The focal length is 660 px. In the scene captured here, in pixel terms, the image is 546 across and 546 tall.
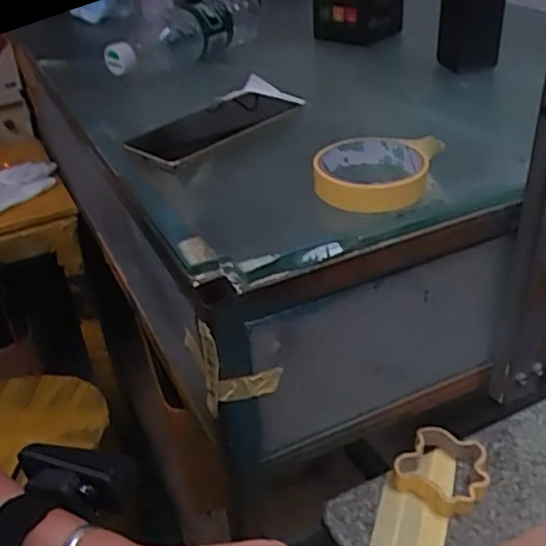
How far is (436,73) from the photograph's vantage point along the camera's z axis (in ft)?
2.44

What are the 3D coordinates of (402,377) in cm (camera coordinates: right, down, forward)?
(10.6, 8.6, 54.4)

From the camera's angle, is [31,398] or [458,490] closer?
[458,490]

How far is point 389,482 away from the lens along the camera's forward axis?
0.56m

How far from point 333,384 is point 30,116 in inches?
31.72

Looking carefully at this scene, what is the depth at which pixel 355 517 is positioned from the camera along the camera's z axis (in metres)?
0.54

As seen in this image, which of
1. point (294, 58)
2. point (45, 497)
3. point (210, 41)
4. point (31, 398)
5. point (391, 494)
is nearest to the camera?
point (45, 497)

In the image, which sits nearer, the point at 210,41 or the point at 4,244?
the point at 210,41

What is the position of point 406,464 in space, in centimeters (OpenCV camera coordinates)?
(11.5, 16.5, 56.8)

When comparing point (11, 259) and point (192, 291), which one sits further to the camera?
point (11, 259)

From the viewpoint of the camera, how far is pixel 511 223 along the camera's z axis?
502mm

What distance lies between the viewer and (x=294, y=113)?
67.9 centimetres

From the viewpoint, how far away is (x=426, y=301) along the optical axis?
1.676 feet

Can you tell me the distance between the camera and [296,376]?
48.0 cm

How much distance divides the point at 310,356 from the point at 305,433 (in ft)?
0.25

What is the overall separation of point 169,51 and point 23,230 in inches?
12.06

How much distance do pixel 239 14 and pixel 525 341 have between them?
52.1 centimetres

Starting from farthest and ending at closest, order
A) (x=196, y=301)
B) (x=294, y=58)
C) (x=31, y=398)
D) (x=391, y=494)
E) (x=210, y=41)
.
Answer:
1. (x=31, y=398)
2. (x=294, y=58)
3. (x=210, y=41)
4. (x=391, y=494)
5. (x=196, y=301)

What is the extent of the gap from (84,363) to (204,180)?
42.5cm

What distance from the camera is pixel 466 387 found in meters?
0.58

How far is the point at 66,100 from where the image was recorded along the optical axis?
685mm

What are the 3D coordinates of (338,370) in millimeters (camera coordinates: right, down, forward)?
(50, 74, 501)

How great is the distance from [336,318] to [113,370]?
2.158ft
